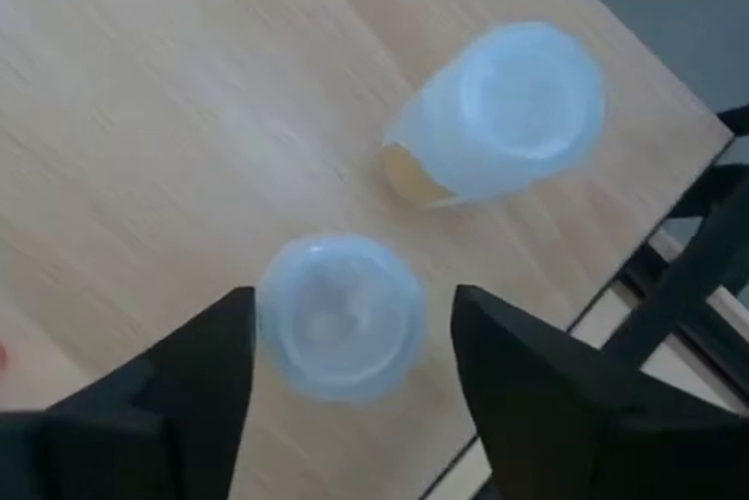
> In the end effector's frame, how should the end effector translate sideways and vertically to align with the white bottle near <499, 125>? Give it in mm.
27 to the right / 37 up
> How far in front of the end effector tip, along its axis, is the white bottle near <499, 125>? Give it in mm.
7
